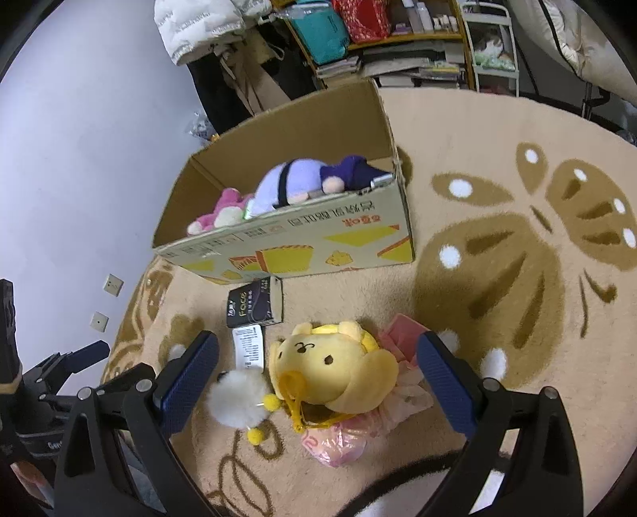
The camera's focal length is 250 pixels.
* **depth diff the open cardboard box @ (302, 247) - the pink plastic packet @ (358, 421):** 4.9 cm
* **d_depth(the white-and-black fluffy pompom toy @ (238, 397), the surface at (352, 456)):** 4.1 cm
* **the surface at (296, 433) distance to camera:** 17.9 cm
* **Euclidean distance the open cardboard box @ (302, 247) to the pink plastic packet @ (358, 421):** 14.0 cm
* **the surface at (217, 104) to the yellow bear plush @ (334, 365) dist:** 115.6 cm
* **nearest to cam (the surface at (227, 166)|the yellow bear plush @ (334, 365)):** the yellow bear plush @ (334, 365)
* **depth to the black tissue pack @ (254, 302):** 24.0 cm
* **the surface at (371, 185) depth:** 12.9 cm
